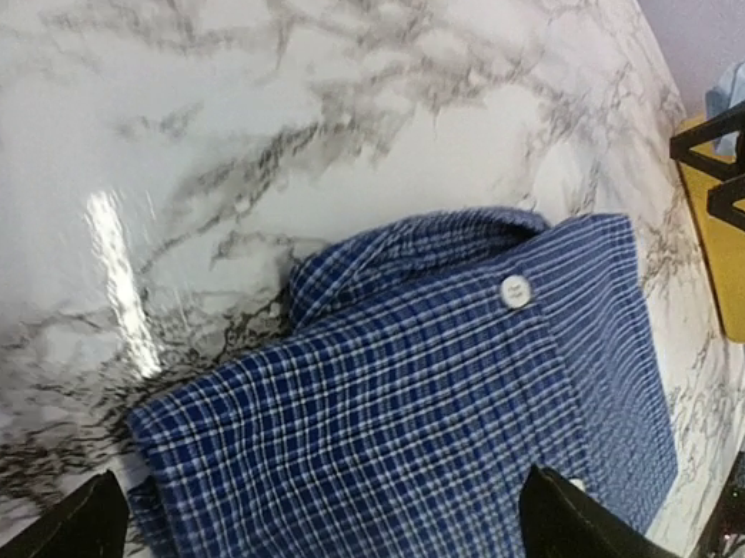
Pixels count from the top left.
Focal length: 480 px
Lateral offset, tool tip to the white button at (514, 290) in cm?
right 7.6 cm
Lateral offset, tool tip to the garment at (361, 453) in cm?
right 1.2 cm
Along the tool's pointing axis, how far past the tip is the white button at (514, 290) in cm?
9.6 cm
What is the depth gap between the gripper fingertips and the garment at (361, 453), along the approach direction only in cm?
4.1 cm
